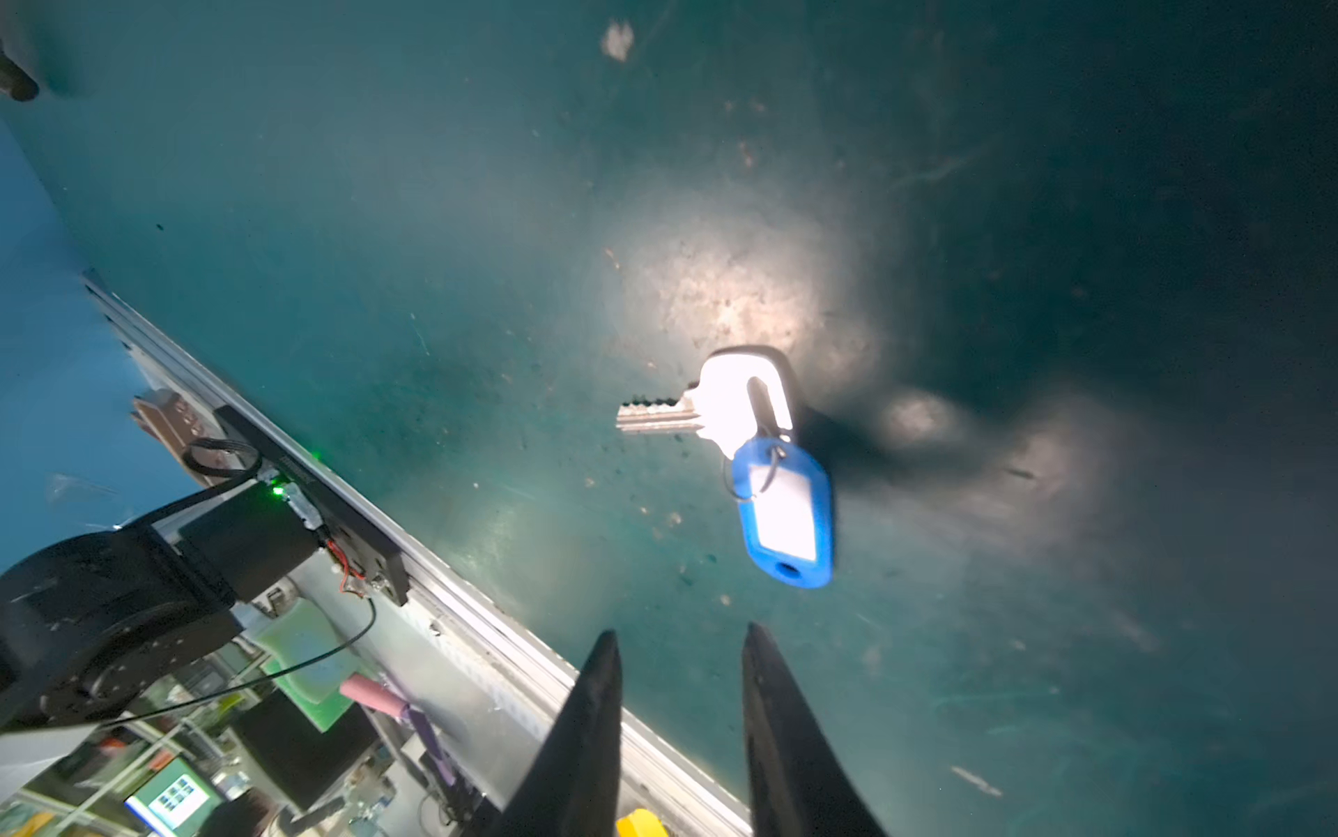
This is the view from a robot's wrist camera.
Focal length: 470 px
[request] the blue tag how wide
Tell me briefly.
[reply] 2 cm or so.
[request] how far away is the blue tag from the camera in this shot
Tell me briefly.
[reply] Its depth is about 11 cm.
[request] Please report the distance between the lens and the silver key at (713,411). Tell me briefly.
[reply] 11 cm from the camera.
